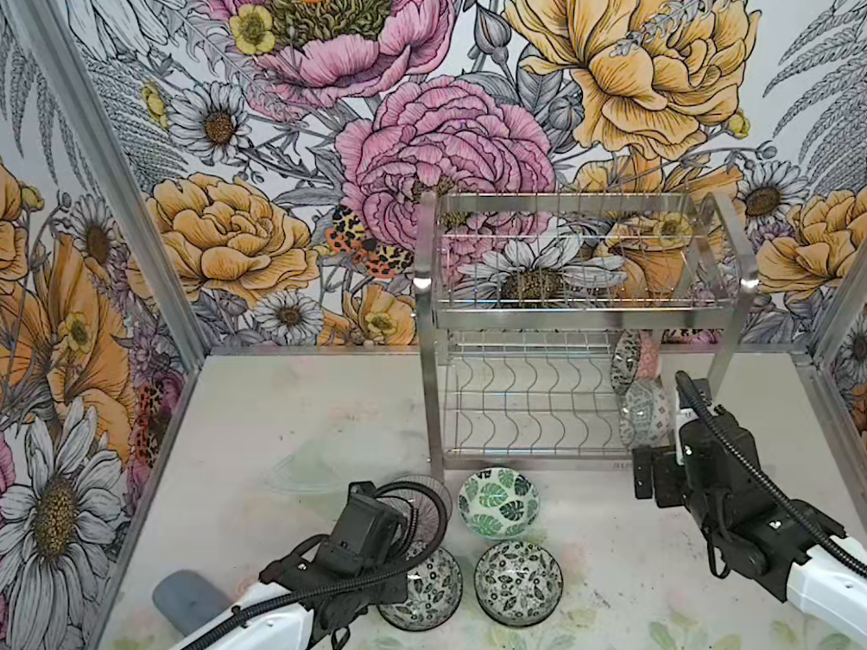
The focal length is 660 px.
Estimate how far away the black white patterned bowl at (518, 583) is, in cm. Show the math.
Real size ≈ 11.4 cm
Endpoints: (518, 539), (518, 627)
Size in pixels = 627 - 539 = 88 px
Depth = focal length * real size / size in pixels = 660 * 11.4 / 88 = 85.5 cm
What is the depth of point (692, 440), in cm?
62.3
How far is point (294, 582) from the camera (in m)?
0.604
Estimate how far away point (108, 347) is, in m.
0.978
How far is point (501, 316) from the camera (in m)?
1.162
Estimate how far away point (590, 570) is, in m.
0.957
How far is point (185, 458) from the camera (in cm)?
107.3
